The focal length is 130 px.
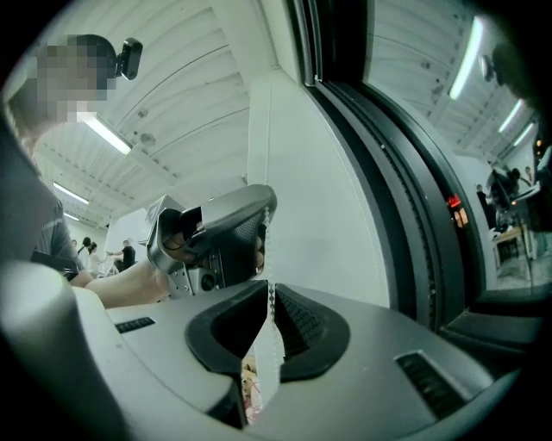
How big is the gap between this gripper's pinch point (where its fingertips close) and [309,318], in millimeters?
50

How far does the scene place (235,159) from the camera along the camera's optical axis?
185.1cm

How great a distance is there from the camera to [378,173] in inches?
7.99

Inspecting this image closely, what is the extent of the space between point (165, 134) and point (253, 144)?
1.85m

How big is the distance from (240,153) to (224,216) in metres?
1.99

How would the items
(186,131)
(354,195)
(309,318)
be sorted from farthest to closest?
(186,131) > (354,195) > (309,318)

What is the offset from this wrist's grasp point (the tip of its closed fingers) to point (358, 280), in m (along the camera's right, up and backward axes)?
(0.156, -0.053, -0.083)

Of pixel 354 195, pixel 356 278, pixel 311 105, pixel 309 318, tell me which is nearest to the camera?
pixel 309 318

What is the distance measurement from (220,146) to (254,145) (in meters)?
1.69

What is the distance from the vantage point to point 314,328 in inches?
2.40

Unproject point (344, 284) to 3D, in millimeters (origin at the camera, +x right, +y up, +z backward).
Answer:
(123, -112, -192)

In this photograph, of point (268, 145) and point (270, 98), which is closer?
point (268, 145)

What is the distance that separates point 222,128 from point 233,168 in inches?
23.55

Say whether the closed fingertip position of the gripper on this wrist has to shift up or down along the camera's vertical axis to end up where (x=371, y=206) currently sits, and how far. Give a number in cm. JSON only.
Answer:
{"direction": "up", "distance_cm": 7.7}

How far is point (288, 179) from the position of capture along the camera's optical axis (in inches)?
10.81

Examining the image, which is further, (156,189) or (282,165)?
(156,189)

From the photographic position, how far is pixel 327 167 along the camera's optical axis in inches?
10.49

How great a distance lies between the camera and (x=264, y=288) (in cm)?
9.4

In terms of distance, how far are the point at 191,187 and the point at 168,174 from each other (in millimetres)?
506

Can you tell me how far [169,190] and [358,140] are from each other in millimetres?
2851

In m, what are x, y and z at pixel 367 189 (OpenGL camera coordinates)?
(0.180, 0.058, -0.210)

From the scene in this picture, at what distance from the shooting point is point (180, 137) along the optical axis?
1.34 m

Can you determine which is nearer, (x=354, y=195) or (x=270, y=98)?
(x=354, y=195)

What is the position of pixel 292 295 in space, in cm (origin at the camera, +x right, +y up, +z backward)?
(1.5, -5.4, -8.5)

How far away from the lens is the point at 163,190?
204.6 cm

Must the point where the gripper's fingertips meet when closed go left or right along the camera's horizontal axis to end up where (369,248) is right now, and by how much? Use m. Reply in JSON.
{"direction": "right", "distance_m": 0.179}

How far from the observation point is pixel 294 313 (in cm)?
7.7
